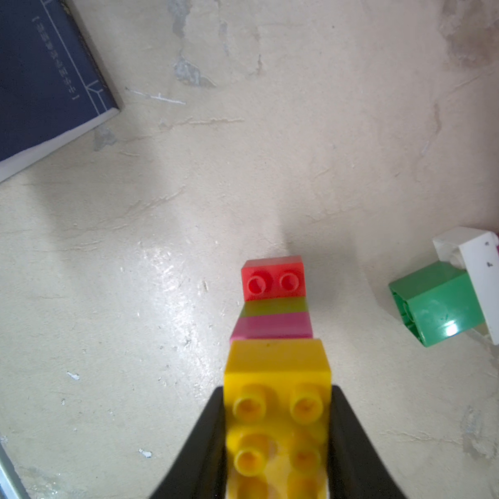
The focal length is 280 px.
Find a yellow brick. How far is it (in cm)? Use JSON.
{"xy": [277, 380], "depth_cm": 7.8}
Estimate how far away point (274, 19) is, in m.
0.178
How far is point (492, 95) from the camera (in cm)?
18.3
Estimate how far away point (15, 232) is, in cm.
20.2
